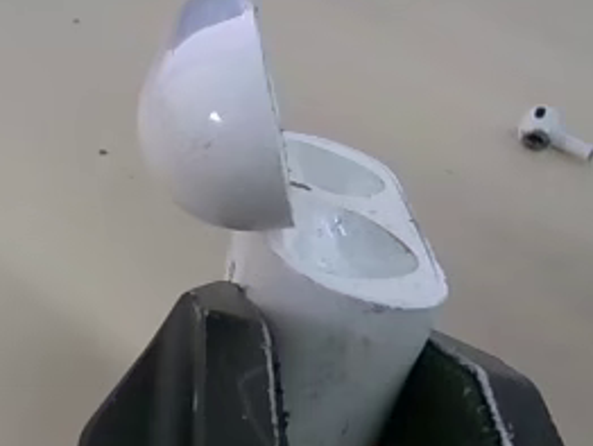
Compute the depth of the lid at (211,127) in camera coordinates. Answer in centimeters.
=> Maybe 7.1cm.
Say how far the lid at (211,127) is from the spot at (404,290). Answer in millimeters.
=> I'd say 24mm.
